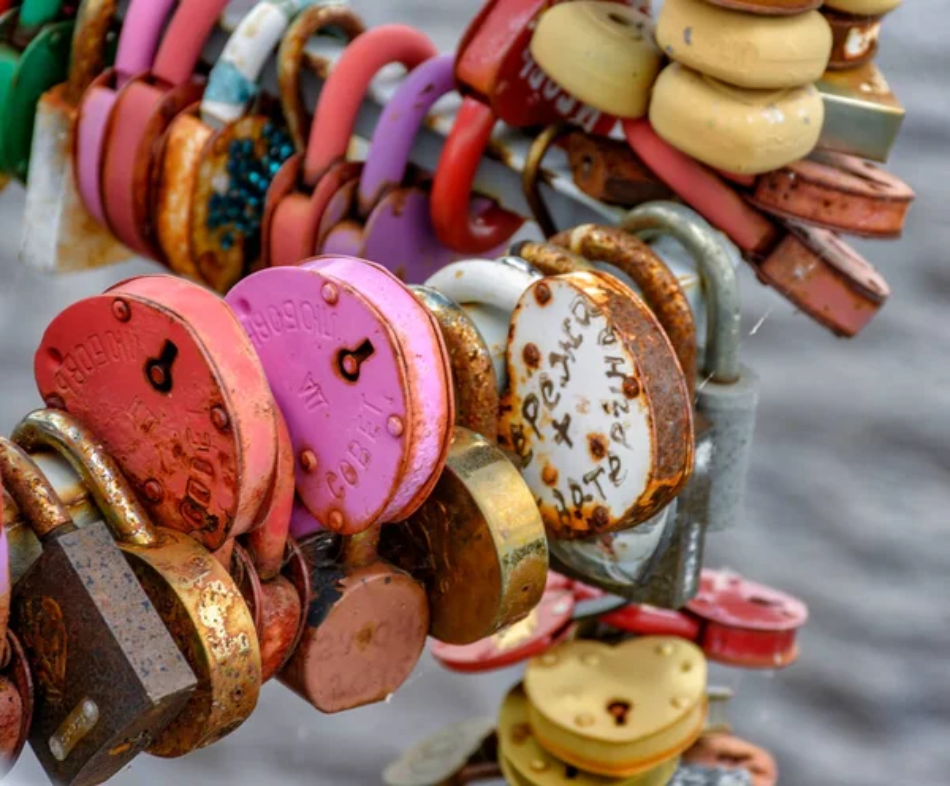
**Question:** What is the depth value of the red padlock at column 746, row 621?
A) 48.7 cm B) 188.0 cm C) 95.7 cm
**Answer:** C) 95.7 cm

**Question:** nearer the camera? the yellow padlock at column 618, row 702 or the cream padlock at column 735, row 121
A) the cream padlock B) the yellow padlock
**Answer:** A) the cream padlock

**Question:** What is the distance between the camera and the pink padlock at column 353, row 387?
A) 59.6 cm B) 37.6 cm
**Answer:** A) 59.6 cm

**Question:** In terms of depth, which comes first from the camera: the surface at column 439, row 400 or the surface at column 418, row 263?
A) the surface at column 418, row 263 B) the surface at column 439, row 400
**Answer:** B) the surface at column 439, row 400

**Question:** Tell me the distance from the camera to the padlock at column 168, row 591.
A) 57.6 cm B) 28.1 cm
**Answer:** A) 57.6 cm

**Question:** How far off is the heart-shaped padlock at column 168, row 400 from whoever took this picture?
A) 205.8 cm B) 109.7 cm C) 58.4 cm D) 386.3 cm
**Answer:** C) 58.4 cm

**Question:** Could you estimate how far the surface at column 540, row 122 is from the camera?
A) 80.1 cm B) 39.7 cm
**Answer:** A) 80.1 cm

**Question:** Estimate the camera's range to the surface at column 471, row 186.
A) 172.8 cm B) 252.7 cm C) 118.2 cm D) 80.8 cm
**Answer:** D) 80.8 cm

